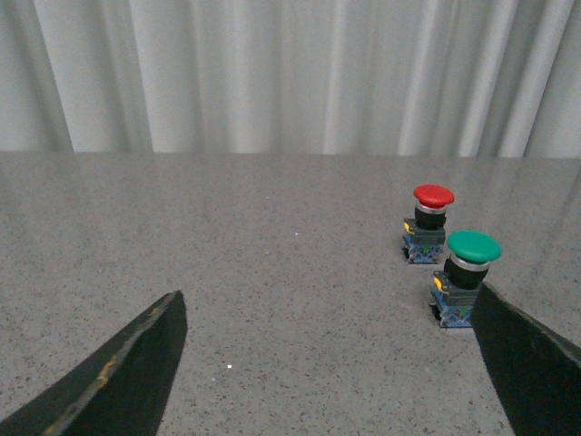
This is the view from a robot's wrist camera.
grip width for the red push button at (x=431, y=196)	3.6 cm
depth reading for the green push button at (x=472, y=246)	27.0 cm
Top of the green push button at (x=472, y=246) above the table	7.4 cm
